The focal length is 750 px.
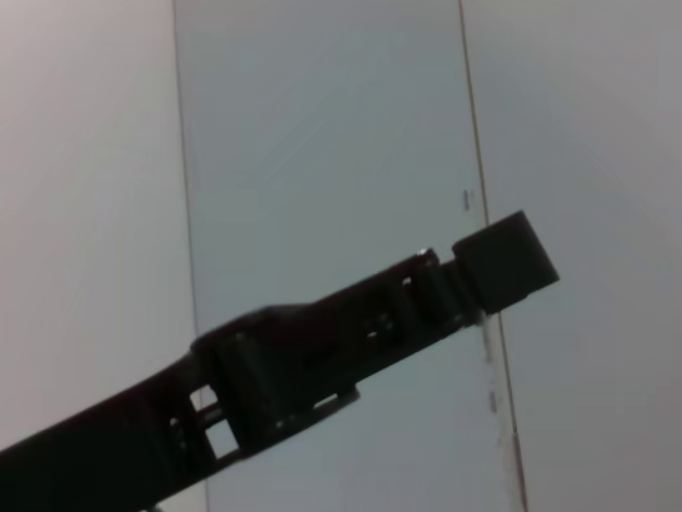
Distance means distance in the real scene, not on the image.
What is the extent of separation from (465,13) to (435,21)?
30 millimetres

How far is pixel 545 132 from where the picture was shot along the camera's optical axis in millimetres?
530

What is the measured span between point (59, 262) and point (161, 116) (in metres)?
0.21

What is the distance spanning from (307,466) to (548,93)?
0.39 metres

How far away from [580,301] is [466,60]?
21.0 cm

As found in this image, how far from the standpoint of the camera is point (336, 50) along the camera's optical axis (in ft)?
2.29

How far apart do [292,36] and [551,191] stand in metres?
0.34

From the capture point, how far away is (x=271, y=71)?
2.526 ft

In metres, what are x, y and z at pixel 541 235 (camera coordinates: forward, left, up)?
(0.526, -0.139, 0.014)

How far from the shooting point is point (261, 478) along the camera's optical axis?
0.75 meters

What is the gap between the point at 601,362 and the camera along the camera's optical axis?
48.9 cm

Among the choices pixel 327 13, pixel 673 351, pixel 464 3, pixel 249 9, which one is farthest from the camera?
pixel 249 9

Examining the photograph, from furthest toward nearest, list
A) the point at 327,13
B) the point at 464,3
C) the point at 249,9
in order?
1. the point at 249,9
2. the point at 327,13
3. the point at 464,3

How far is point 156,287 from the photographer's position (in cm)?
82.6

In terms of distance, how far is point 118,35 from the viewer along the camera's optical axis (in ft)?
2.82

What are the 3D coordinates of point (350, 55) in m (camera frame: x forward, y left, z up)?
(0.684, -0.008, 0.181)

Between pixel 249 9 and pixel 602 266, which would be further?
pixel 249 9

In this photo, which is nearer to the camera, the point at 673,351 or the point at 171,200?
the point at 673,351

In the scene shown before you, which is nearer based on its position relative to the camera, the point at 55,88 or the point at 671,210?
the point at 671,210

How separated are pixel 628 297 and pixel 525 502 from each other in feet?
0.53

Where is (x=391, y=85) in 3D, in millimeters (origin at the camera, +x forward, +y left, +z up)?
(644, -43, 145)

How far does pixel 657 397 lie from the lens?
461 millimetres

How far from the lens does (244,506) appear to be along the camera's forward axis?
30.11 inches
